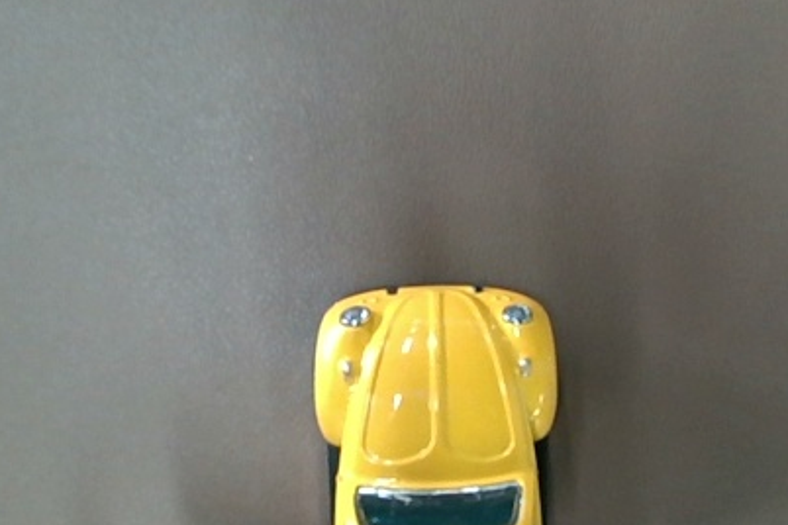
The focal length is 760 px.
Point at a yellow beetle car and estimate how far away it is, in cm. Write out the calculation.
Position in the image: (434, 377)
Edge pixels: (334, 523), (541, 523)
Size in pixels = 541 - 334 = 207 px
Real size ≈ 3.5 cm
Depth = focal length × real size / size in pixels = 760 × 3.5 / 207 = 12.9 cm
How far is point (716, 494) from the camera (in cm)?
17.3
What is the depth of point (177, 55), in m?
0.153
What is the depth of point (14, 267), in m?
0.154
